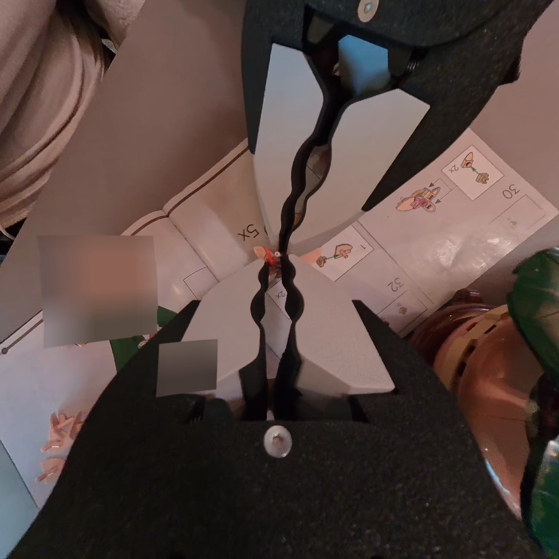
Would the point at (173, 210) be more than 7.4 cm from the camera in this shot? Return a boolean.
True
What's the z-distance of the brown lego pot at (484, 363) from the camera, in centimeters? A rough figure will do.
Approximately 8 cm
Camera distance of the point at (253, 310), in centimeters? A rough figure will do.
Approximately 9 cm
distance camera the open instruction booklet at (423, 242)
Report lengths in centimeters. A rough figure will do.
Approximately 16 cm
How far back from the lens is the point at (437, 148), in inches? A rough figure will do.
Approximately 3 in
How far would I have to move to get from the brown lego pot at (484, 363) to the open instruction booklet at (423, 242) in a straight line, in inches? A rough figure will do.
Approximately 4 in
